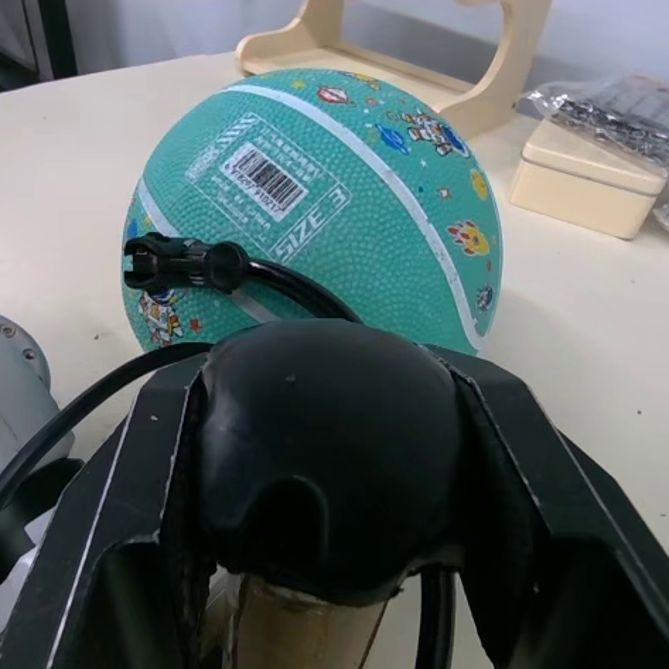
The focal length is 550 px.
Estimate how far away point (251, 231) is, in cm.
20.7
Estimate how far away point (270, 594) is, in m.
0.07
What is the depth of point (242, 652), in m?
0.08
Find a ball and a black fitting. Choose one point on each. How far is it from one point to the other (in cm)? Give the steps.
Ball: pixel (326, 170), depth ≈ 20.7 cm
Black fitting: pixel (166, 262), depth ≈ 19.0 cm
Offset in the image plane ≈ 6.8 cm
Depth offset = 20.7 - 19.0 = 1.7 cm
Straight-line distance = sqrt(offset in the image plane^2 + depth offset^2) = sqrt(6.8^2 + 1.7^2) = 7.0 cm
